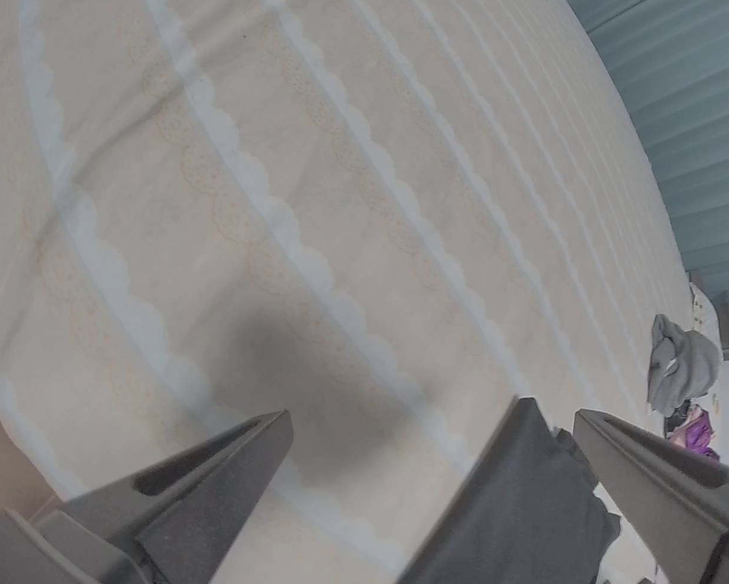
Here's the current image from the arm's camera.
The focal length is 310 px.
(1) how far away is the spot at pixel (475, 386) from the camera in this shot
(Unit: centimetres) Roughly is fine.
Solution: 20
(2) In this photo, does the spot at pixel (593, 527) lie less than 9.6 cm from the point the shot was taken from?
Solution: No.
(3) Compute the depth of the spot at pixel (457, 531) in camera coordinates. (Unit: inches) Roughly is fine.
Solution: 6
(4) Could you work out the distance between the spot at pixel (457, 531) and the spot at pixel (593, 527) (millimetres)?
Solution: 237
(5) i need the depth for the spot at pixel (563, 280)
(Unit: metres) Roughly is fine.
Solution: 0.27
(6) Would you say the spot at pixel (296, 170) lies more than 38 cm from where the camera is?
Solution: No.
